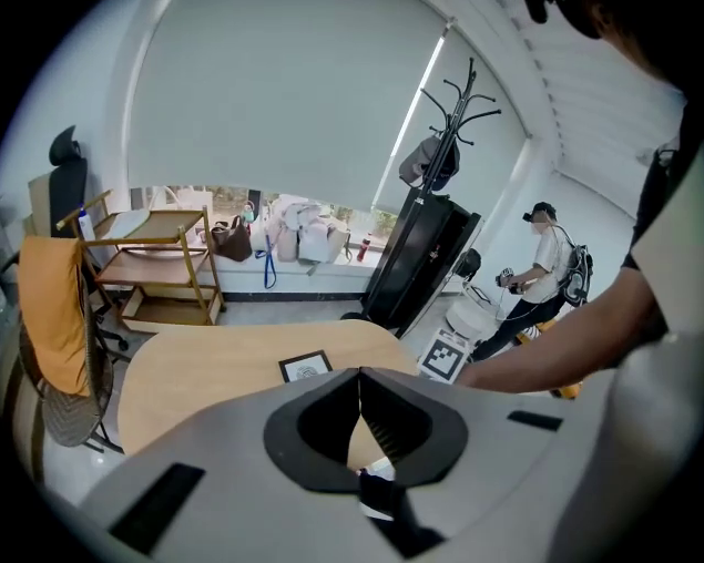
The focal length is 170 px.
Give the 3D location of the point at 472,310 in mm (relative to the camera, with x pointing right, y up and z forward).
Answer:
(1249, -307, 1490)

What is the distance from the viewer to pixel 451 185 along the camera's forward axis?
126.2 centimetres

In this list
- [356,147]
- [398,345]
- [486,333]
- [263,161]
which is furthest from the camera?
[486,333]

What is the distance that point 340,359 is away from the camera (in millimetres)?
545

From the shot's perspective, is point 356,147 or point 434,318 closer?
point 356,147

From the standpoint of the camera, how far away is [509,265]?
165.6 cm

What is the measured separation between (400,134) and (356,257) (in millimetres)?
996

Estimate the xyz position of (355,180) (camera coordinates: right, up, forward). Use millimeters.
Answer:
(21, 708, 1058)

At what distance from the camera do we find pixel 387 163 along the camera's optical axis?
1.039 meters

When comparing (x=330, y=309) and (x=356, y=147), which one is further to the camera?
(x=330, y=309)

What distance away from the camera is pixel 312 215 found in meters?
1.024

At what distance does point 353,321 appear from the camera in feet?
2.336

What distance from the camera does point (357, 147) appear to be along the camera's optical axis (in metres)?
0.919

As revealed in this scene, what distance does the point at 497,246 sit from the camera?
1.742 m

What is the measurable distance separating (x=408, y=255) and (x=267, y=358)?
36.67 inches

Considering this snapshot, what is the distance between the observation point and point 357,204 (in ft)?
3.895

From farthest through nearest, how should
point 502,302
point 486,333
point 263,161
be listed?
point 502,302, point 486,333, point 263,161

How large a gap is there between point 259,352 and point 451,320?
1.811 meters

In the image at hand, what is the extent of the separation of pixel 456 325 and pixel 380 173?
1635 millimetres

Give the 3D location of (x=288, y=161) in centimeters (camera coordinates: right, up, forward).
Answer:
(-38.7, 73.0, 85.3)

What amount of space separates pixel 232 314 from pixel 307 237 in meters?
0.753

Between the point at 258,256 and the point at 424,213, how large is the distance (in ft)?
3.434

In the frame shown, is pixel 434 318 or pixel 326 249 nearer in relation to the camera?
pixel 326 249
